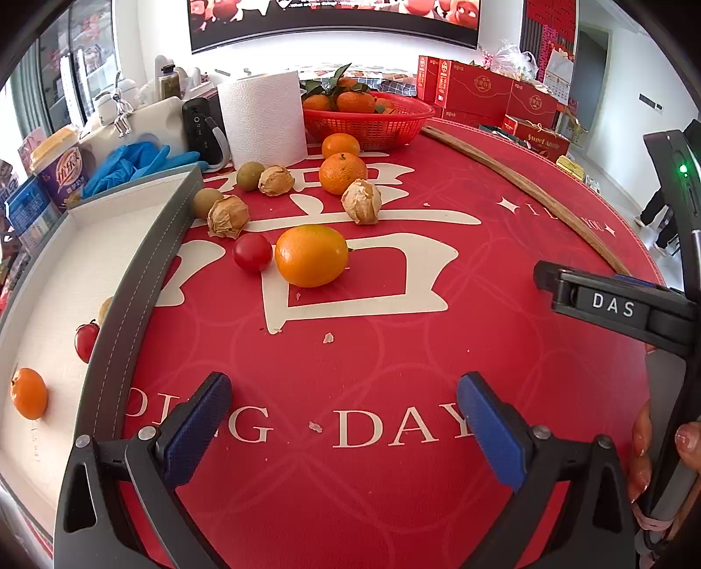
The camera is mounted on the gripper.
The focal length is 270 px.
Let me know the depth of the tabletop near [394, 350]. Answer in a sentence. Relative to the camera, the tabletop near [394, 350] sits at a depth of 12.4 centimeters.
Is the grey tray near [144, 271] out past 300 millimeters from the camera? No.
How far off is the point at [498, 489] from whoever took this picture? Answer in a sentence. The depth of the point at [498, 489] is 8.0 centimeters.
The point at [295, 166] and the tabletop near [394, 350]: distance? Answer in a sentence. The tabletop near [394, 350] lies at a distance from the point at [295, 166] of about 20.6 centimeters.
